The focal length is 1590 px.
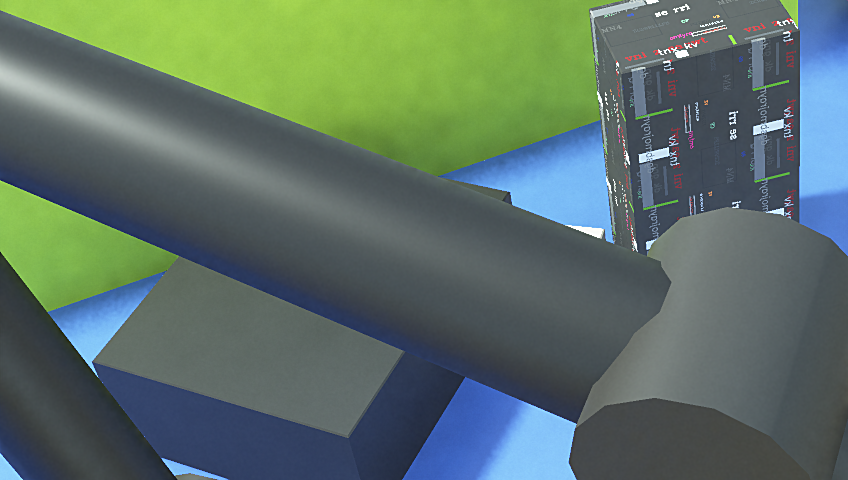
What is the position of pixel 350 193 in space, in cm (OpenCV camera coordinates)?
(-2.0, -1.2, 42.2)

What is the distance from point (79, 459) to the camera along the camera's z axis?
24.32 inches

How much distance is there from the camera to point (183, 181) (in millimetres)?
435

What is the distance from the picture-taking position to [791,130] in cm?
82.6

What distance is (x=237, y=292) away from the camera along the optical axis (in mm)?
849

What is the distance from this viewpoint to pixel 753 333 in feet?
1.25

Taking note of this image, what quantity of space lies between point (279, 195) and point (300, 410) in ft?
1.20

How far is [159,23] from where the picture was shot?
0.87 metres

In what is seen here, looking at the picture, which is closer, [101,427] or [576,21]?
[101,427]

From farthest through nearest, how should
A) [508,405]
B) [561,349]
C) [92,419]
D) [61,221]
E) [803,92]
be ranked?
[803,92]
[61,221]
[508,405]
[92,419]
[561,349]

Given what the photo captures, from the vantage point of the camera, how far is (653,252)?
0.43 m

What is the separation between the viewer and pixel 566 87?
3.268ft

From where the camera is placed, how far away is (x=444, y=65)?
95.4cm

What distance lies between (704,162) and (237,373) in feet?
0.87

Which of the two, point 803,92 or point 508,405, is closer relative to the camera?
point 508,405

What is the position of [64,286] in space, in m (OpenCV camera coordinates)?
(-0.217, 0.028, 0.960)

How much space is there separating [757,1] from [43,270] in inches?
17.43

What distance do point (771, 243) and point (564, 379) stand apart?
6.2cm

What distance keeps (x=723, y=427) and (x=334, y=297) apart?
0.371 ft

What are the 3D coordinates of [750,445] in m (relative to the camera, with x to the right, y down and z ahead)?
(0.076, 0.048, 0.368)

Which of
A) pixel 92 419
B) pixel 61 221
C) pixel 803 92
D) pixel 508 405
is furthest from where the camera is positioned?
pixel 803 92
